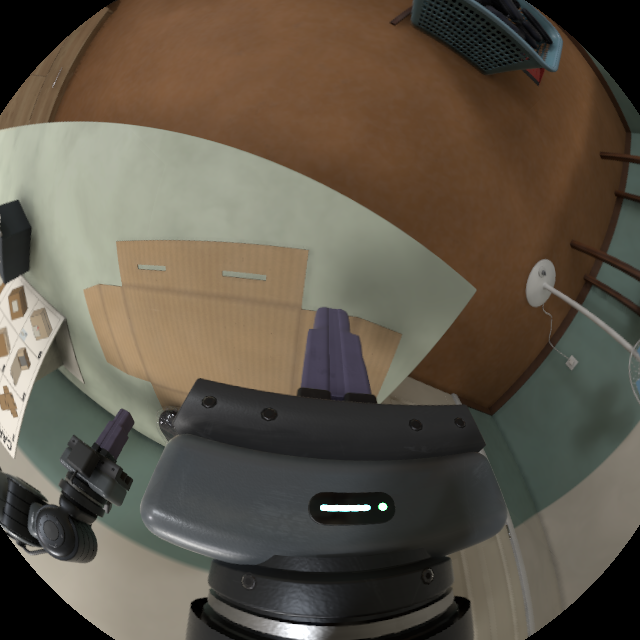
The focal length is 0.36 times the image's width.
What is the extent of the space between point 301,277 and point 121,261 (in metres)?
0.21

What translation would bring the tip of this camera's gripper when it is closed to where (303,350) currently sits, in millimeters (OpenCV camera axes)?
(-23, 27, 81)

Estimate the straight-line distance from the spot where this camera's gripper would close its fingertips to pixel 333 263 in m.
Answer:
0.07

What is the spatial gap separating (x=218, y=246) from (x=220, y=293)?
4.6 centimetres

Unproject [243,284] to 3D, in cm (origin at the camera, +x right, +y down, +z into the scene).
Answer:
(-7.0, -3.3, 20.0)

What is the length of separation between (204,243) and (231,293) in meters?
0.05

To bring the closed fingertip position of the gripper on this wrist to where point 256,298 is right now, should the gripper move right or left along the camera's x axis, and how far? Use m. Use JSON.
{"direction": "left", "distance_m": 0.065}

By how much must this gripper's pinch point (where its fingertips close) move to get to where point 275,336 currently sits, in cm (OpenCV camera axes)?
(-5.1, 1.2, 7.3)

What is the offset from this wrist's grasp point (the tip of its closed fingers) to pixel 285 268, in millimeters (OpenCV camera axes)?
(-36, -49, 40)

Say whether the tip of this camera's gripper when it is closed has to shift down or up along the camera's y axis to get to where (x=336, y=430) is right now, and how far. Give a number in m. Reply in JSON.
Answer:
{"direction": "down", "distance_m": 0.025}

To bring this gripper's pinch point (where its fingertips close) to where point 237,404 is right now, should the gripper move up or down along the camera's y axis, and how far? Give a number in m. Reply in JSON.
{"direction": "down", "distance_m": 0.019}

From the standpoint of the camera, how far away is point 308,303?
0.21 metres

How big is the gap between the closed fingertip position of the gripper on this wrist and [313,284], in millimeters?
61

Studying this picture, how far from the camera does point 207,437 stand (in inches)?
1.92

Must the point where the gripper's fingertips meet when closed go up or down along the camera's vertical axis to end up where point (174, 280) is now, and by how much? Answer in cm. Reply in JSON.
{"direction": "up", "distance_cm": 4.4}

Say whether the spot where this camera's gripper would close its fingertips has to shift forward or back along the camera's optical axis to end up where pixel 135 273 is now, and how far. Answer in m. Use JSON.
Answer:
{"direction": "forward", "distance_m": 0.040}

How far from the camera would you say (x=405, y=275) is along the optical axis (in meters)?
0.19

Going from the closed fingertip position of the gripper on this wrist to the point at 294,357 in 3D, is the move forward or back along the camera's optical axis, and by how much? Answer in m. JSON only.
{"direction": "forward", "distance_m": 0.086}

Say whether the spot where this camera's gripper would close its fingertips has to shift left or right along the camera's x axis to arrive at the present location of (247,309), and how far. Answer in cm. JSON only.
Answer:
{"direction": "left", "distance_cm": 7.6}

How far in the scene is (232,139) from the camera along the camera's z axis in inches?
28.21
